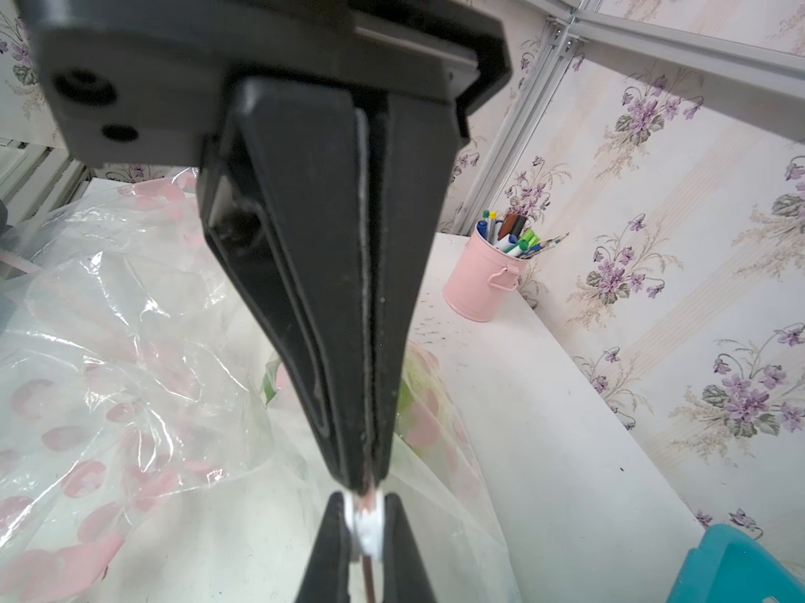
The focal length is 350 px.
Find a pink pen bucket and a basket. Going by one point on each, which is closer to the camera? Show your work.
Pink pen bucket: at (481, 283), depth ≈ 52.2 cm
Basket: at (733, 589), depth ≈ 27.4 cm
Compare the depths: 27.4 < 52.2
Closer to the camera: basket
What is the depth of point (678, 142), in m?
0.483
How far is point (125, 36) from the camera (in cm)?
4.7
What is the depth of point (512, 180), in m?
0.730
